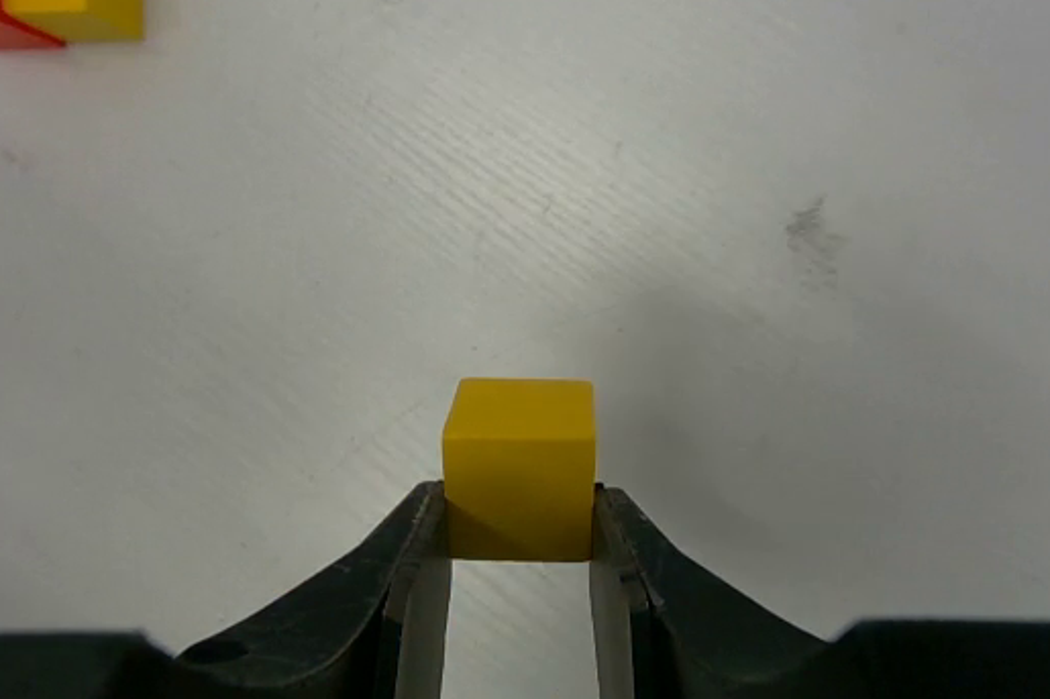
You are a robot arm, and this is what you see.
Can you tell how far the small yellow block near (518, 435) is from the camera, in cm?
13.2 cm
the small yellow block near (518, 435) how wide
Use cm.
2.5 cm
